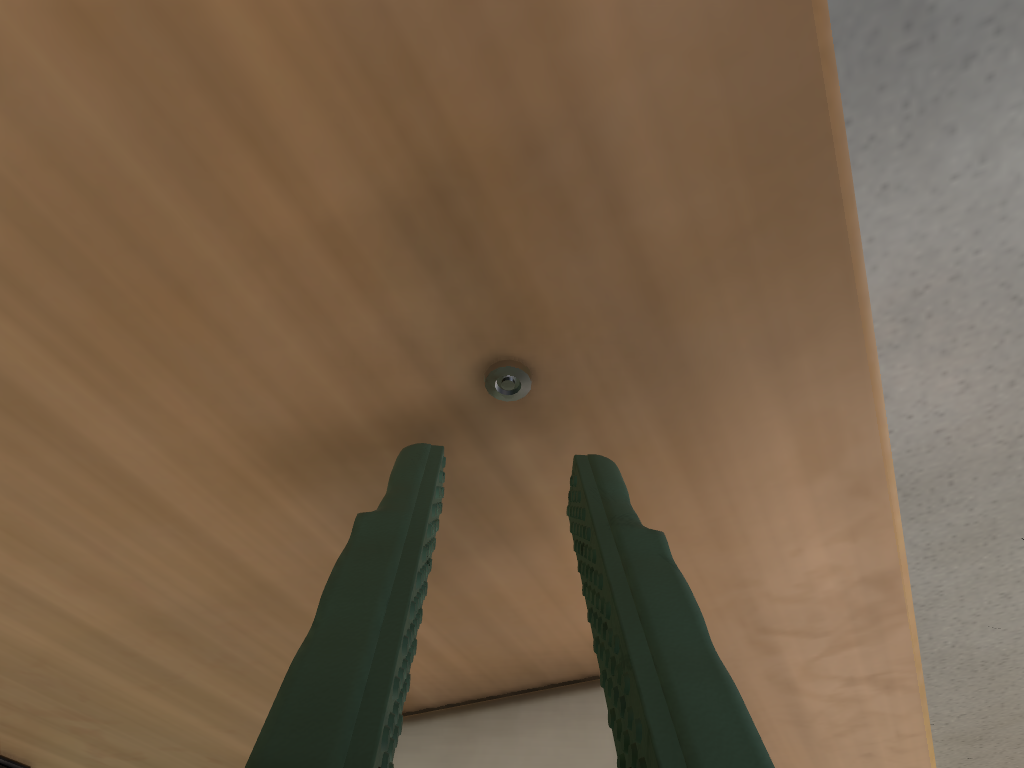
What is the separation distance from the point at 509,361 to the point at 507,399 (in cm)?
1.4

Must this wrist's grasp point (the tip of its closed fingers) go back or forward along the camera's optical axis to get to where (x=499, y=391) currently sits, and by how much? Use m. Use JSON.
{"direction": "forward", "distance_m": 0.027}

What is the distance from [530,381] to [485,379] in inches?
0.53

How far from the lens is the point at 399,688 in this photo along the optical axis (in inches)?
3.45

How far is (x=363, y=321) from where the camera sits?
181 mm

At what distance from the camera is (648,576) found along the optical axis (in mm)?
111

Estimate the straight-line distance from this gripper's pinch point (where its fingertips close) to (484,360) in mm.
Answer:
40

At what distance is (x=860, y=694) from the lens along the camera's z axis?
1.077ft

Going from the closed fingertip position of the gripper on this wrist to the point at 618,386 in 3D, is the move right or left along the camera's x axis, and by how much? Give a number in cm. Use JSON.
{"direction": "right", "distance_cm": 3.4}

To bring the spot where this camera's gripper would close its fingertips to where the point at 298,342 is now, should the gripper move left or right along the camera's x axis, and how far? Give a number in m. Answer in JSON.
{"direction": "left", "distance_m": 0.061}

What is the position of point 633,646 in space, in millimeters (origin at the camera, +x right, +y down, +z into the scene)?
(18, 39, 95)

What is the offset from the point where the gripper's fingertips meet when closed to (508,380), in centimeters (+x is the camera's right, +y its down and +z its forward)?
(0.0, -2.6, 2.3)

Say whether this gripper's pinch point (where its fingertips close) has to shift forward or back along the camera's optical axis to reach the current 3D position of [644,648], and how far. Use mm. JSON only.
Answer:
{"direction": "back", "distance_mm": 71}

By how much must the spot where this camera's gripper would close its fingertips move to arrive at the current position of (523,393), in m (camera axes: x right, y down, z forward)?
(0.005, -0.022, 0.027)

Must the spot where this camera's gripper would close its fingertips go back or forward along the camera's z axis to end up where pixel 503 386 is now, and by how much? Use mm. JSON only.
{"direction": "forward", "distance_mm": 25}

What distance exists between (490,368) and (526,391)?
0.52 inches

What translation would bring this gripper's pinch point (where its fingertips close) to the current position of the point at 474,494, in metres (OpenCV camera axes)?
(-0.012, 0.015, 0.064)

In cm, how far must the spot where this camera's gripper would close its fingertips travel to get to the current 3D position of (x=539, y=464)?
5.4

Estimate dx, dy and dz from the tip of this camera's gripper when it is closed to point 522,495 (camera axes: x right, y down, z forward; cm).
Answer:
(0.5, 1.5, 6.3)

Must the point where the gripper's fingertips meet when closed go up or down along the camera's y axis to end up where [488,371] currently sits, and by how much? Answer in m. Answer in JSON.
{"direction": "up", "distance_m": 0.028}
